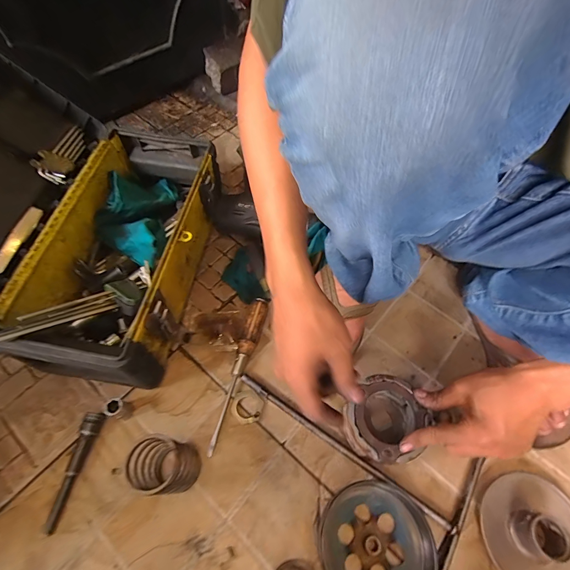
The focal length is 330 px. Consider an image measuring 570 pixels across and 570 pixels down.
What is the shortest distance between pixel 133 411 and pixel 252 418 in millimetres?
155

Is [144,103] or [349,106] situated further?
[144,103]

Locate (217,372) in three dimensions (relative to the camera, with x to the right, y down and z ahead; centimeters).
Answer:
(-9.4, 12.2, 46.2)

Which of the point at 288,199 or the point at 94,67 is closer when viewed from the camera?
the point at 288,199

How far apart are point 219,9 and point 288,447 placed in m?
0.914

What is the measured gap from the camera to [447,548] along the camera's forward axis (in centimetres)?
36.2

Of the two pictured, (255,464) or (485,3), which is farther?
(255,464)

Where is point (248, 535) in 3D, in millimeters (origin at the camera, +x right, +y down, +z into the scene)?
(-41, 280, 370)

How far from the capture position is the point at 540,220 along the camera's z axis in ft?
0.973

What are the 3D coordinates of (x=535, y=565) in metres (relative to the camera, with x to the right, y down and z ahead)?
(0.274, 0.307, 0.362)

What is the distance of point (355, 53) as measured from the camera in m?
0.120

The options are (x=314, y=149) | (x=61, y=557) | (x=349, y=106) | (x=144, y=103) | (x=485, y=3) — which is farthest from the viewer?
(x=144, y=103)

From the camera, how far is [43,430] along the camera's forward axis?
0.416 metres

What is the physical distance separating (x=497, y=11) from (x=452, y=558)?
47.2 cm

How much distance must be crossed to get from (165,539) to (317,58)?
1.518ft

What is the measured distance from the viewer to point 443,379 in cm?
46.4

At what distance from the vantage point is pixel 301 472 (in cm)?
40.3

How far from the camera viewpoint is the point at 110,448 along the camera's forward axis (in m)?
0.409

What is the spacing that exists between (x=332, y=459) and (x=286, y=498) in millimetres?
69

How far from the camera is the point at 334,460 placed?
0.409 metres

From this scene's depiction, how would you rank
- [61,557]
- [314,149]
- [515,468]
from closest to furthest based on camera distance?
[314,149]
[61,557]
[515,468]

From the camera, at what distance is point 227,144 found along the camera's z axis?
69.8cm

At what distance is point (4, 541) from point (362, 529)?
394 millimetres
